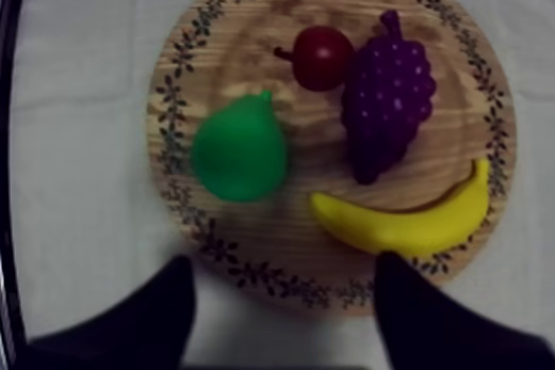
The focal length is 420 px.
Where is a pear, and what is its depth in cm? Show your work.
Position in the image: (239, 151)
Edges: (192, 165), (284, 137)
Size in the image = sqrt((284 - 192)^2 + (165 - 137)^2) = 96 px
Real size: about 6.2 cm
Depth = focal length * real size / size in the image = 420 * 6.2 / 96 = 27.1 cm
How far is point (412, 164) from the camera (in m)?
0.319
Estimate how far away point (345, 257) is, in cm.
30.0
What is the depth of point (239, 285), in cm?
28.6
